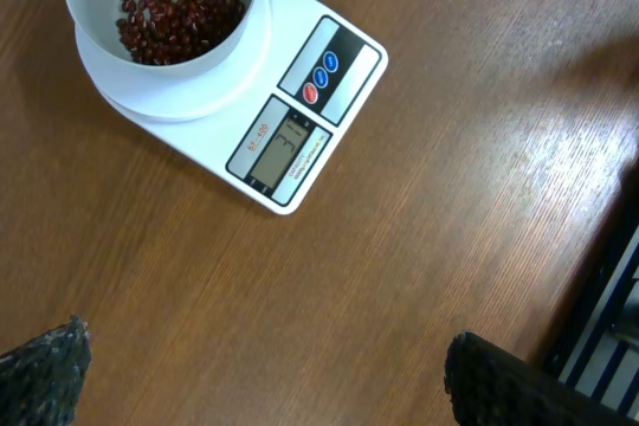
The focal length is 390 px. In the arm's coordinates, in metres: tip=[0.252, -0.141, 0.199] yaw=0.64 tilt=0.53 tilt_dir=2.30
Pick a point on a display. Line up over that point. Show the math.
Display: at (288, 141)
Spot straight below the gripper: (286, 275)
Offset right in the picture ~ 0.001 m
Offset up in the picture ~ 0.103 m
Picture right, in the arm's axes = (cos(yaw), sin(yaw)) = (cos(0.64), sin(0.64)) = (0.802, 0.597)
Picture up, in the arm's axes = (-sin(yaw), cos(yaw)) = (-0.597, 0.802)
Move = offset right * picture right + offset up * picture up = 0.001 * (0.802, 0.597) + 0.103 * (-0.597, 0.802) = (-0.061, 0.083) m
Target = tip + move = (0.252, -0.141) + (-0.061, 0.083) = (0.191, -0.058) m
Length of the move = sqrt((-0.061)**2 + 0.083**2) = 0.103 m
Lined up before moving (within 0.02 m)? 0.103 >= 0.02, so no
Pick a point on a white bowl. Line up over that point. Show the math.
White bowl: at (101, 19)
Spot straight below the gripper: (286, 275)
Offset right in the picture ~ -0.127 m
Offset up in the picture ~ 0.177 m
Picture right, in the arm's axes = (cos(yaw), sin(yaw)) = (cos(0.64), sin(0.64)) = (0.802, 0.597)
Picture up, in the arm's axes = (-sin(yaw), cos(yaw)) = (-0.597, 0.802)
Move = offset right * picture right + offset up * picture up = -0.127 * (0.802, 0.597) + 0.177 * (-0.597, 0.802) = (-0.208, 0.066) m
Target = tip + move = (0.252, -0.141) + (-0.208, 0.066) = (0.044, -0.075) m
Length of the move = sqrt((-0.208)**2 + 0.066**2) = 0.218 m
Lined up before moving (within 0.02 m)? 0.218 >= 0.02, so no
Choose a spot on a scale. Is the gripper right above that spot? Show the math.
Scale: at (256, 117)
Spot straight below the gripper: (286, 275)
Offset right in the picture ~ -0.023 m
Offset up in the picture ~ 0.120 m
Picture right, in the arm's axes = (cos(yaw), sin(yaw)) = (cos(0.64), sin(0.64)) = (0.802, 0.597)
Picture up, in the arm's axes = (-sin(yaw), cos(yaw)) = (-0.597, 0.802)
Move = offset right * picture right + offset up * picture up = -0.023 * (0.802, 0.597) + 0.120 * (-0.597, 0.802) = (-0.090, 0.083) m
Target = tip + move = (0.252, -0.141) + (-0.090, 0.083) = (0.162, -0.058) m
Length of the move = sqrt((-0.090)**2 + 0.083**2) = 0.122 m
Lined up (within 0.02 m)? 0.122 >= 0.02, so no
